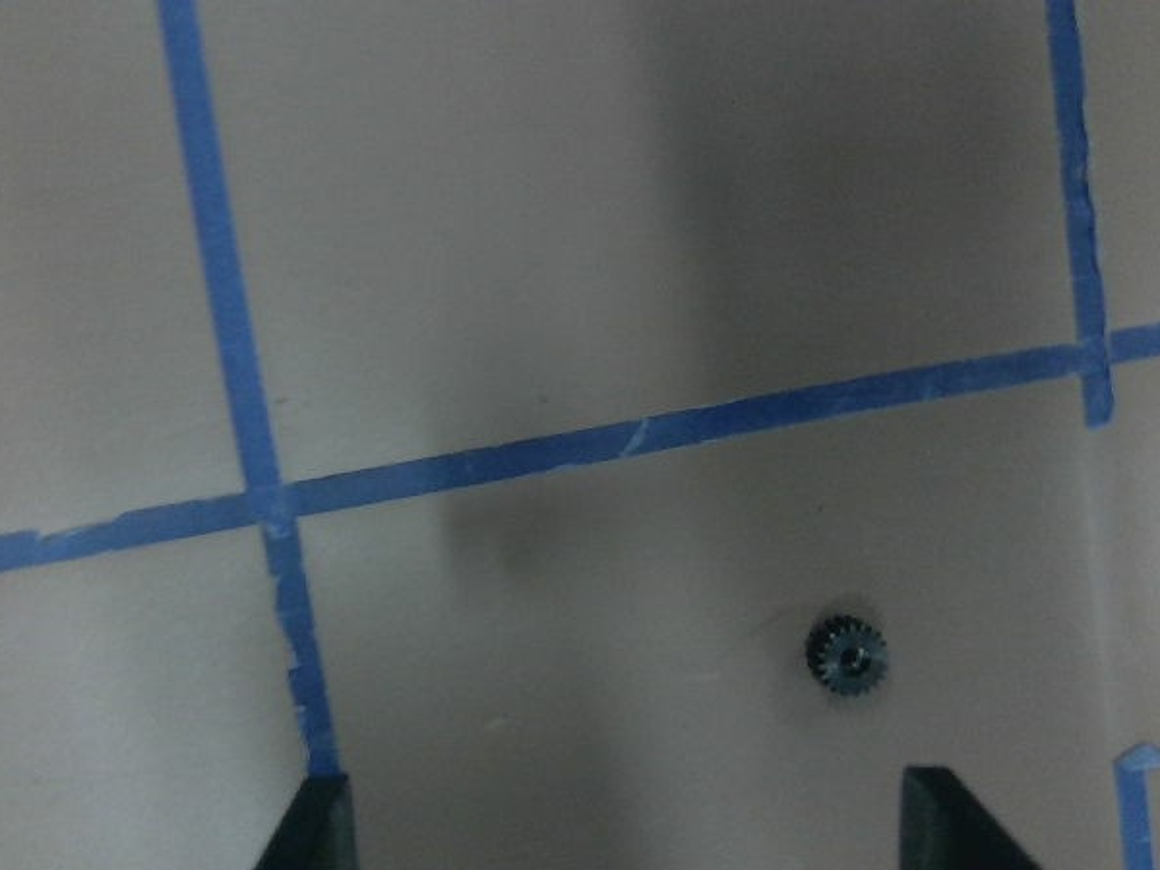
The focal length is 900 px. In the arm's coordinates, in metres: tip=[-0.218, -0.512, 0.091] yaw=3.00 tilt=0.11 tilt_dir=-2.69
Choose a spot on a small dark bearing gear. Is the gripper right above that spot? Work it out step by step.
Small dark bearing gear: at (845, 650)
Spot straight below the gripper: (566, 647)
Error right in the picture ≈ 0.082 m
Error up in the picture ≈ -0.003 m
Picture right, in the arm's axes = (cos(yaw), sin(yaw)) = (cos(3.00), sin(3.00)) = (-0.990, 0.141)
Picture up, in the arm's axes = (-sin(yaw), cos(yaw)) = (-0.141, -0.990)
Move = error right × picture right + error up × picture up = 0.082 × (-0.990, 0.141) + (-0.003) × (-0.141, -0.990) = (-0.081, 0.015) m
New position = tip + move = (-0.218, -0.512) + (-0.081, 0.015) = (-0.299, -0.497) m
Length of the move = √((-0.081)² + 0.015²) = 0.082 m
Lined up (within 0.02 m)? 0.082 ≥ 0.02, so no
